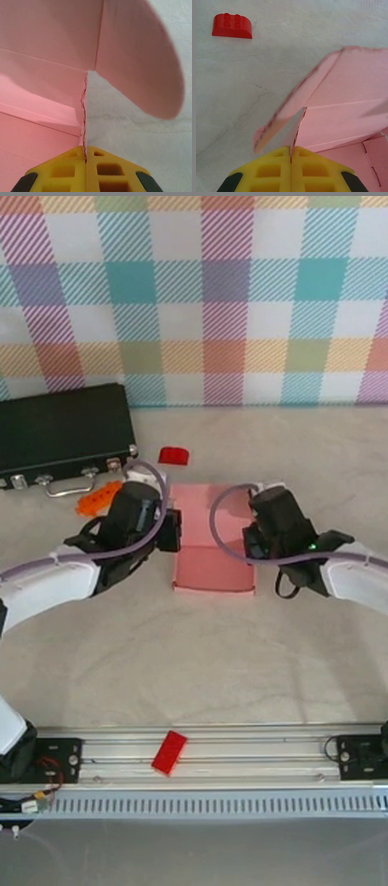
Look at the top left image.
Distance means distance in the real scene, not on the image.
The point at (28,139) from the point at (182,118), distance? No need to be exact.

8in

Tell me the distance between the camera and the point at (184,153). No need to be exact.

8in

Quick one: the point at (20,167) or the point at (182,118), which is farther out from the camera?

the point at (182,118)

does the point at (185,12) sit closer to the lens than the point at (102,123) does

no

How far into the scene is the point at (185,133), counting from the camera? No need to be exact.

8in

